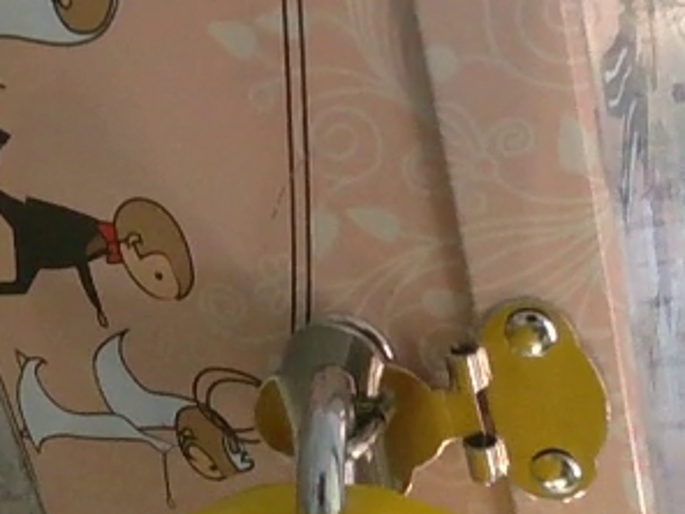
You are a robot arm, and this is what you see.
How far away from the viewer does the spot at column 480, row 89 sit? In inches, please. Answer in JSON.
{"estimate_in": 3.6}

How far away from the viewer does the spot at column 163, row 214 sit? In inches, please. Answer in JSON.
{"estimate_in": 4.4}

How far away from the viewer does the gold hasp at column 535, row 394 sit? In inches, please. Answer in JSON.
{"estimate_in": 3.9}

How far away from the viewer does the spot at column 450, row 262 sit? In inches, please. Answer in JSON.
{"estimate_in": 3.9}

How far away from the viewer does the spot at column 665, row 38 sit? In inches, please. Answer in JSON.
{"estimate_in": 17.0}

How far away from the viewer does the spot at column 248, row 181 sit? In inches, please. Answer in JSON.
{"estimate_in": 4.1}

